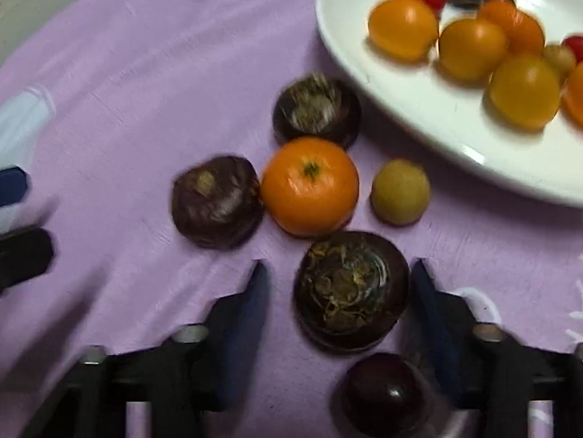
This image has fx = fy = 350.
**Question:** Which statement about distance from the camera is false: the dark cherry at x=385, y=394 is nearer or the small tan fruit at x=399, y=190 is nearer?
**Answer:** the small tan fruit is nearer

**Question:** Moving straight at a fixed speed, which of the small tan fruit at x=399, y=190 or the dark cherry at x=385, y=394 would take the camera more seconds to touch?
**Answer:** the small tan fruit

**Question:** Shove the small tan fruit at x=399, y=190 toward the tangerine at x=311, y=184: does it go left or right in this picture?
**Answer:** left

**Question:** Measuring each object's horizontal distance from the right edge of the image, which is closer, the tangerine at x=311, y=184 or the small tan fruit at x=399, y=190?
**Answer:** the small tan fruit

